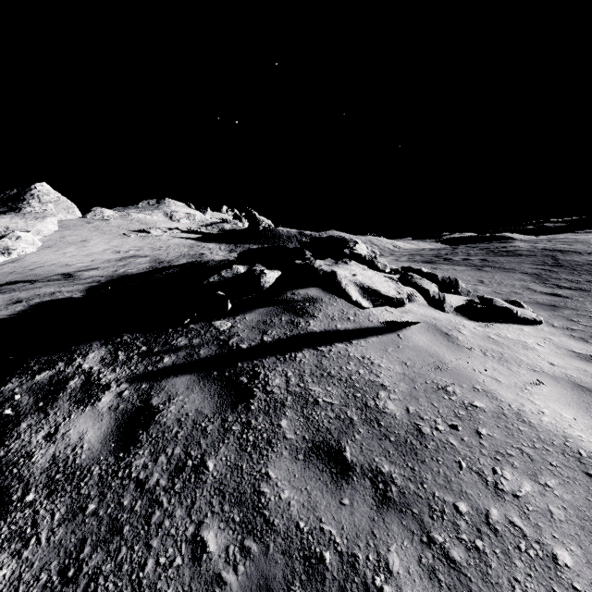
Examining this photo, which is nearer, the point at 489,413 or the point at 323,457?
the point at 323,457

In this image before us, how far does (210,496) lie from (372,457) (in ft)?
4.39

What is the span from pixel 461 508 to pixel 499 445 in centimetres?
74

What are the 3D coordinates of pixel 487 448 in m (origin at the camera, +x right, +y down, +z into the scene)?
(1.62, 1.29, 2.51)

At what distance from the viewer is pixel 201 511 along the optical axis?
2197mm

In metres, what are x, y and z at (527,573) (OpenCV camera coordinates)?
(1.37, 1.64, 1.75)

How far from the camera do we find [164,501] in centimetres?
228

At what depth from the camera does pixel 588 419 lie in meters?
2.81

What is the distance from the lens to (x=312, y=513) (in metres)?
2.13

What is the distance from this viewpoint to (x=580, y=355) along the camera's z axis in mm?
4164

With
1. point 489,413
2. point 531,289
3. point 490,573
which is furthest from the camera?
point 531,289

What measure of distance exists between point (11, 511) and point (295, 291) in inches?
189

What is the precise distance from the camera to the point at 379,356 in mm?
3816

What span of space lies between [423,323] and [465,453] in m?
2.59

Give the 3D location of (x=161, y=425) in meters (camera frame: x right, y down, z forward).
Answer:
(-1.36, 1.30, 2.98)

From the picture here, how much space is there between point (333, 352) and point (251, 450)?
1694 mm

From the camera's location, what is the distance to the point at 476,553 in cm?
185

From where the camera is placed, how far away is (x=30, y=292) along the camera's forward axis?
9039mm

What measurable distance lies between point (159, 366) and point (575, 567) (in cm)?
413

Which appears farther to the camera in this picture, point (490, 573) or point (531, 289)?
point (531, 289)

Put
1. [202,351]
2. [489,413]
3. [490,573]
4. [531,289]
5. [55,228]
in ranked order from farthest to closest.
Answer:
[55,228] > [531,289] > [202,351] > [489,413] > [490,573]

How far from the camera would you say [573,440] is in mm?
2516

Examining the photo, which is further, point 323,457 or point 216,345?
point 216,345
